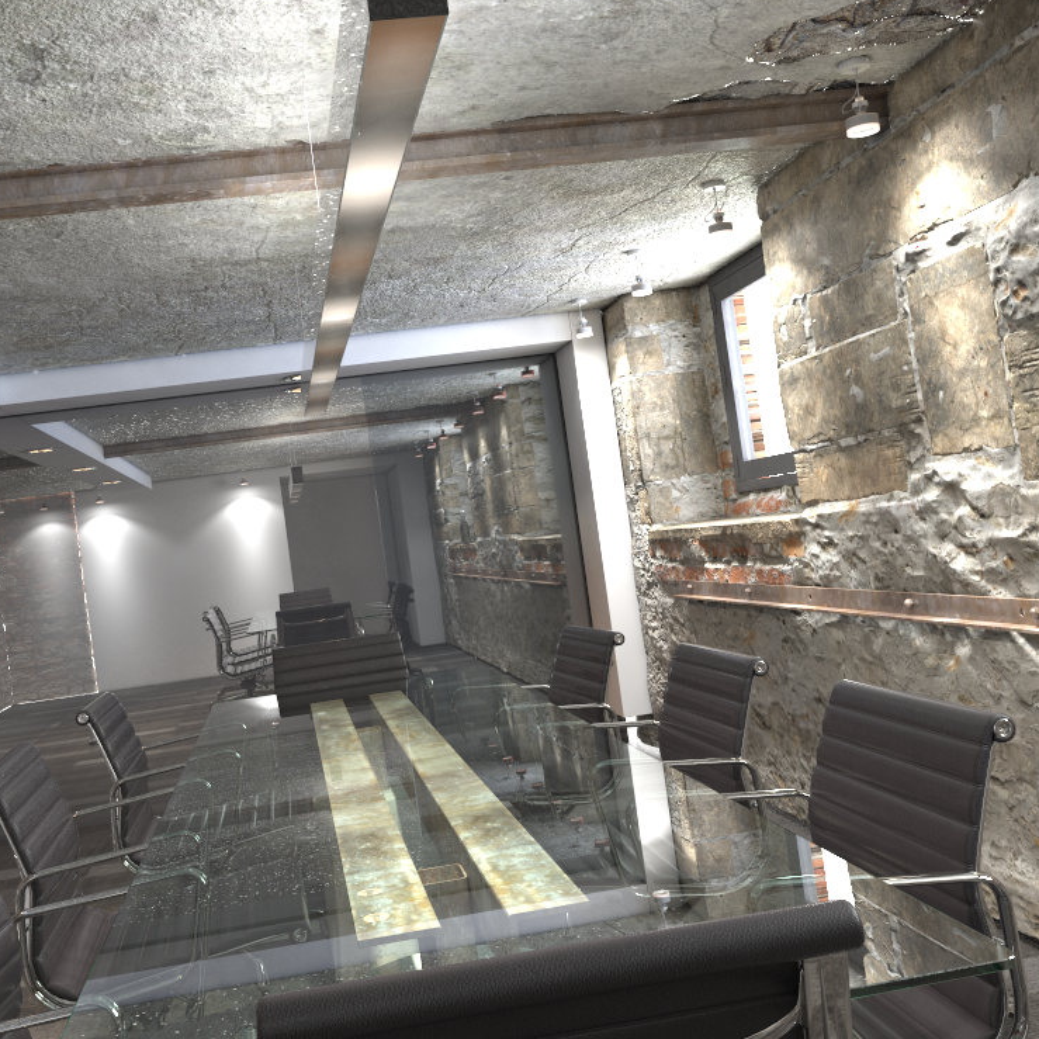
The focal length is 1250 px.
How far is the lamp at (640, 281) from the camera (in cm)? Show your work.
Opposite edges: (634, 246), (642, 297)
Real size ≈ 19.8 cm
Size in the image = √((642 − 634)² + (297 − 246)²) = 52 px
Depth = focal length × real size ÷ size in the image = 1250 × 19.8 ÷ 52 = 476.0 cm
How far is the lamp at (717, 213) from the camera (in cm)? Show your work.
Opposite edges: (712, 178), (720, 232)
Real size ≈ 17.1 cm
Size in the image = √((720 − 712)² + (232 − 178)²) = 55 px
Depth = focal length × real size ÷ size in the image = 1250 × 17.1 ÷ 55 = 388.6 cm
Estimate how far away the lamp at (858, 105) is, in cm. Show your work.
Opposite edges: (854, 56), (864, 138)
Real size ≈ 19.7 cm
Size in the image = √((864 − 854)² + (138 − 56)²) = 83 px
Depth = focal length × real size ÷ size in the image = 1250 × 19.7 ÷ 83 = 296.7 cm
